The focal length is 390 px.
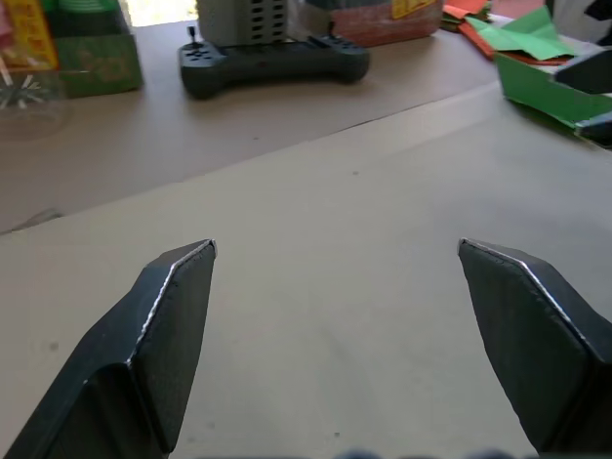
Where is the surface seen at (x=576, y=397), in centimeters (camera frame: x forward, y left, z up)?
(6.1, -4.4, -2.7)

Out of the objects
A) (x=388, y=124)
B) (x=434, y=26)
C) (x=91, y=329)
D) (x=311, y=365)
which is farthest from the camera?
(x=434, y=26)

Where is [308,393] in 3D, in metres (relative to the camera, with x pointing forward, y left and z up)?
(0.166, -0.001, -0.071)

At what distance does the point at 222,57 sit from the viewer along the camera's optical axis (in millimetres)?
394

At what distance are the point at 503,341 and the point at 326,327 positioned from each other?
0.382 ft

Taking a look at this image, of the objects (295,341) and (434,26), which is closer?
(295,341)

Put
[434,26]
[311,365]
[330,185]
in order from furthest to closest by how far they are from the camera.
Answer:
1. [434,26]
2. [330,185]
3. [311,365]

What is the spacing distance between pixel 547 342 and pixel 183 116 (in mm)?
363

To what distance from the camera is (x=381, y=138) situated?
1.111 feet

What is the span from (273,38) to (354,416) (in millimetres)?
404

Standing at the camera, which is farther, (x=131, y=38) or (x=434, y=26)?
(x=434, y=26)

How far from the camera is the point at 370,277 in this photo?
217 mm

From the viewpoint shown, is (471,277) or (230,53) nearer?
(471,277)

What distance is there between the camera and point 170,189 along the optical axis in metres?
0.27

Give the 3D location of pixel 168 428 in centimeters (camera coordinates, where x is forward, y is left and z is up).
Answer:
(6.8, 2.5, -3.6)

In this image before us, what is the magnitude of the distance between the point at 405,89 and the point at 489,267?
0.39 meters

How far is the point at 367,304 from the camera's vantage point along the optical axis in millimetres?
203

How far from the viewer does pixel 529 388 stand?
7.3cm

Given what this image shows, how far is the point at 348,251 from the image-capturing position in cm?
23.3

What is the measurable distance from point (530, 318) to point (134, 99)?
419 millimetres

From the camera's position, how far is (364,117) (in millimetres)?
371

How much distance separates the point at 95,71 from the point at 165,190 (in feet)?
0.61

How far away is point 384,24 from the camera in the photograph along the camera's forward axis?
51.3 cm
